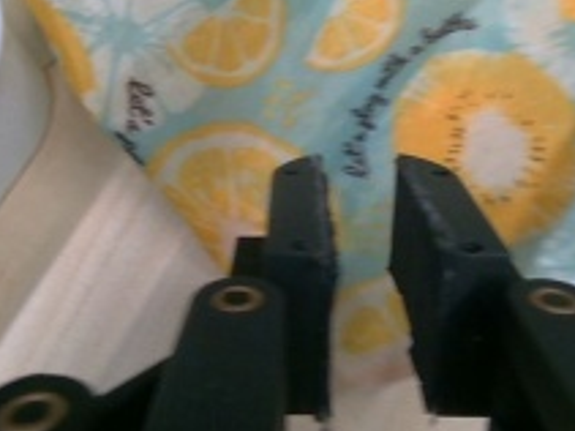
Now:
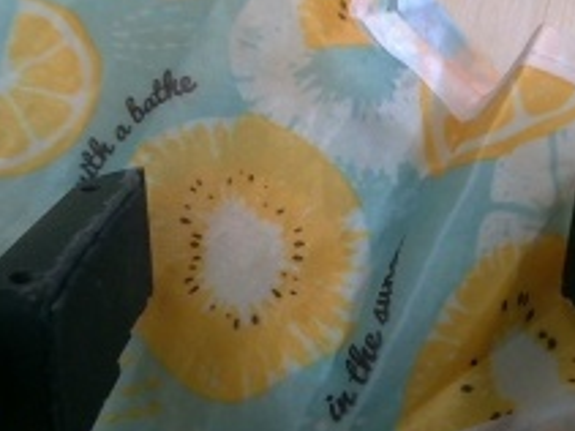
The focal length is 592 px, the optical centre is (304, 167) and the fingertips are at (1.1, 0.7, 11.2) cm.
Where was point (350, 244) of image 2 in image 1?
out of view
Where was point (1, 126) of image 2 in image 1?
[331, 37]
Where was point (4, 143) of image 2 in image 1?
[332, 48]
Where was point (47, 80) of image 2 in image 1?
[365, 12]
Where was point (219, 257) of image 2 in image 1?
[477, 147]
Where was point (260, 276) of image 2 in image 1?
[509, 167]
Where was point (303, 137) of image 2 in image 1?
[550, 77]
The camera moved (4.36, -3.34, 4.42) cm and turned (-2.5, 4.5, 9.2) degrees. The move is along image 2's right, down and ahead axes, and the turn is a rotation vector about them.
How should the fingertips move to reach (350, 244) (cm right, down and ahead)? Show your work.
Same point in image 1: out of view, so can't triangulate
Estimated depth ≈ 9.8 cm
Right of the camera = (x - centre x) · depth / focal length = (350 - 304) · 9.8 / 592 = 0.8 cm
Down from the camera = (y - centre y) · depth / focal length = (244 - 167) · 9.8 / 592 = 1.3 cm
Offset = (right, down, depth) - fingertips = (0.8, 1.3, 9.8) - (1.1, 0.7, 11.2) = (-0.3, 0.6, -1.4) cm
Is that point where the fingertips would close? yes
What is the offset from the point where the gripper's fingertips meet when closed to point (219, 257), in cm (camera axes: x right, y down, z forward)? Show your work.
Same point in image 1: (477, 147)
Lens distortion: small
With the camera's turn undone = (477, 147) rotated by (2.5, -4.5, -9.2) degrees = (421, 98)
Shift in x = 421 - 219 = 202 px
Pixels from centre = 421 - 304 = 117 px
Depth = (focal length · move right - pixels from centre · move ahead) / shift = (592 · 4.36 - 117 · 4.42) / 202 = (2581.12 - 517.14) / 202 = 2063.98 / 202 = 10.2 cm
Right of the camera = (x - centre x) · depth / focal length = (219 - 304) · 10.2 / 592 = -1.5 cm
Down from the camera = (y - centre y) · depth / focal length = (257 - 167) · 10.2 / 592 = 1.6 cm
Offset = (right, down, depth) - fingertips = (-1.5, 1.6, 10.2) - (1.1, 0.7, 11.2) = (-2.6, 0.9, -1.0) cm
Is that point where the fingertips would close? maybe
